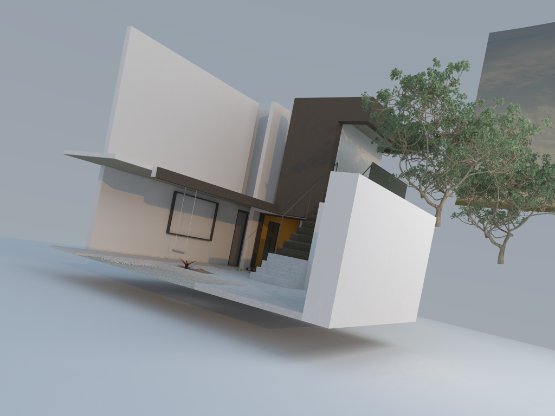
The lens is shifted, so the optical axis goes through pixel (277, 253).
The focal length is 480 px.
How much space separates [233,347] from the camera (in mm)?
7550

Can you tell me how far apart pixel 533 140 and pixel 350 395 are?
20677 mm

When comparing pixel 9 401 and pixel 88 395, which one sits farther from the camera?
pixel 88 395

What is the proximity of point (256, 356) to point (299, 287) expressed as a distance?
480cm

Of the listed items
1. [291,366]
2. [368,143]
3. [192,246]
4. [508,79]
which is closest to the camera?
[291,366]

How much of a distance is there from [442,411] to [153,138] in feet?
34.3

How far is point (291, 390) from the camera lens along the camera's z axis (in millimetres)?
5850

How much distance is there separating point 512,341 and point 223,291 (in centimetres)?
1272

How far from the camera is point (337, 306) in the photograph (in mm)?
7288

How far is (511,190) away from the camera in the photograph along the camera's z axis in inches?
678

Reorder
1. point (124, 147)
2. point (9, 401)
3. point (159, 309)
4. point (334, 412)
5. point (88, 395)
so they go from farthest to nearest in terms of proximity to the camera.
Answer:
point (124, 147), point (159, 309), point (334, 412), point (88, 395), point (9, 401)

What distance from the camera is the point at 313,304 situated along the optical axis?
24.1 feet

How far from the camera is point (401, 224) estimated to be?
8.92m

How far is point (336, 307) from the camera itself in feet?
23.8

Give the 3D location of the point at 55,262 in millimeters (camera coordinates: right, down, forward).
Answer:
(-6465, 268, 13904)

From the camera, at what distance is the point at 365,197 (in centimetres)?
743

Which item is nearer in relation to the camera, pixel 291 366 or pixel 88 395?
pixel 88 395

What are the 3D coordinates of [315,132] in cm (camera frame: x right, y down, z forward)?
(117, -375, 1486)

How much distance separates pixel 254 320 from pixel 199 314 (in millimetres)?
1260

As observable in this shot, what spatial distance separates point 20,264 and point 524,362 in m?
13.1

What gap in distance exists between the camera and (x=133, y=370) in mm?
5455

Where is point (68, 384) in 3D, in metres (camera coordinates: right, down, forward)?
(-2.03, 1.27, 4.64)

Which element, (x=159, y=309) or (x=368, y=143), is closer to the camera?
(x=159, y=309)
